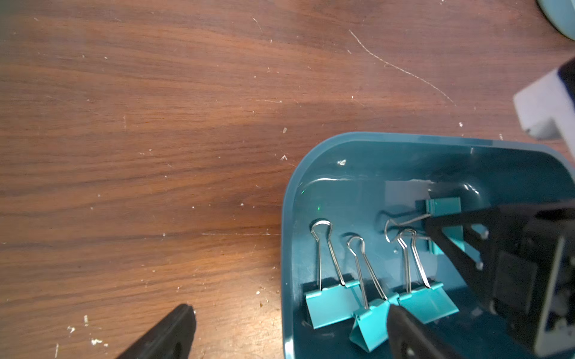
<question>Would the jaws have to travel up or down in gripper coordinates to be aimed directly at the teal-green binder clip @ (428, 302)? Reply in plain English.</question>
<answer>To aim directly at the teal-green binder clip @ (428, 302), the end effector must shift, in its own frame, down.</answer>
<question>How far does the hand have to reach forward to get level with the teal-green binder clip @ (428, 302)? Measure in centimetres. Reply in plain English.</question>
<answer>Moving straight along its axis, the tool tip reaches the level of the teal-green binder clip @ (428, 302) after 6.2 cm.</answer>
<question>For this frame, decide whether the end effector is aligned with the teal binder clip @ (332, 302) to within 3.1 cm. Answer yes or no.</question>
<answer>No</answer>
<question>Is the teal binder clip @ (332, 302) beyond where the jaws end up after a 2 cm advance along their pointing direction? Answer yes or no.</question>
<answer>Yes</answer>
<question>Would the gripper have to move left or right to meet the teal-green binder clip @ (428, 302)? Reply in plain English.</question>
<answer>The teal-green binder clip @ (428, 302) lies to the gripper's right.</answer>
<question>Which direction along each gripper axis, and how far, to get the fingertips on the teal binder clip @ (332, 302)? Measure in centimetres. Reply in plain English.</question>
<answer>The TCP reaches the teal binder clip @ (332, 302) after a tool-frame translation of 3.8 cm to the right, 6.8 cm down and 5.1 cm forward.</answer>
